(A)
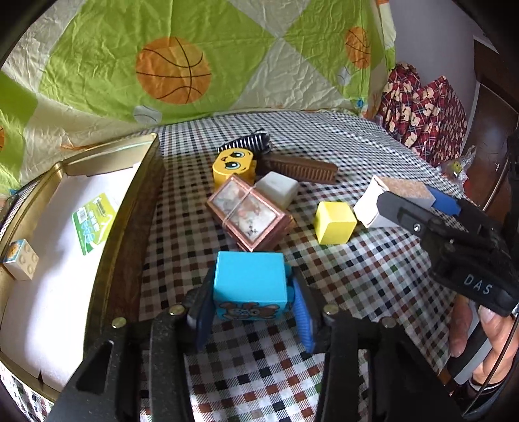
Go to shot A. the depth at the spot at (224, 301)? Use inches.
3.6
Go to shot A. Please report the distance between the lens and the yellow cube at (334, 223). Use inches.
5.8
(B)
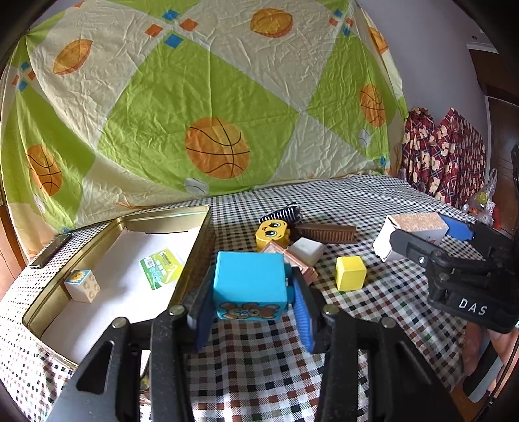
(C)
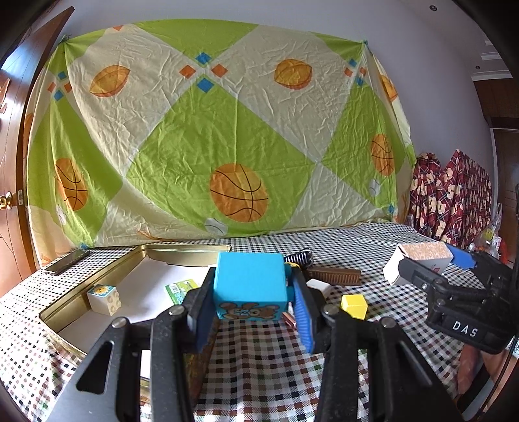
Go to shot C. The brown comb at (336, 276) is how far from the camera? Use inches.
11.4
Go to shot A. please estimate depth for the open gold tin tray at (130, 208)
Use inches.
5.0
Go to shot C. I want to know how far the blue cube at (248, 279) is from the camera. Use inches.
3.9
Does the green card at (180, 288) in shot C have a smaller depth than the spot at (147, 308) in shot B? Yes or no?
No
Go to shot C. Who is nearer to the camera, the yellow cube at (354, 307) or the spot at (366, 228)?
yellow cube at (354, 307)
